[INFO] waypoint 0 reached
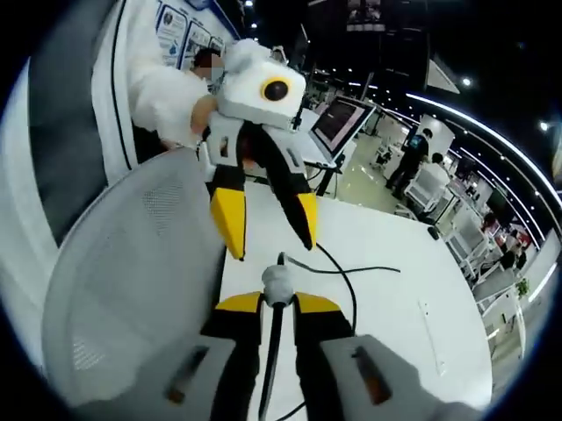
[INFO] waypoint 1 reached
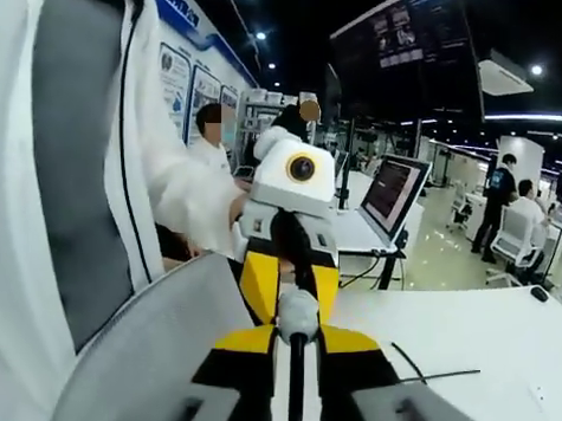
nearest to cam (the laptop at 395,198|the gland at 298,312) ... the gland
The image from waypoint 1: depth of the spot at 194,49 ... 219 cm
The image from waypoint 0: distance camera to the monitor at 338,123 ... 61 cm
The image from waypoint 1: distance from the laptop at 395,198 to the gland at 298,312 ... 63 cm
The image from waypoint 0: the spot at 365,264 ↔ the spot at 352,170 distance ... 333 cm
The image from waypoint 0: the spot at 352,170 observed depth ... 344 cm
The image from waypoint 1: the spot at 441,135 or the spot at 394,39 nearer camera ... the spot at 394,39
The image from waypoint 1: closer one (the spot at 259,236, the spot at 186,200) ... the spot at 259,236
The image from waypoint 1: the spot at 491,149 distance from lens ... 424 cm
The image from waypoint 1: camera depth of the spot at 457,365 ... 36 cm
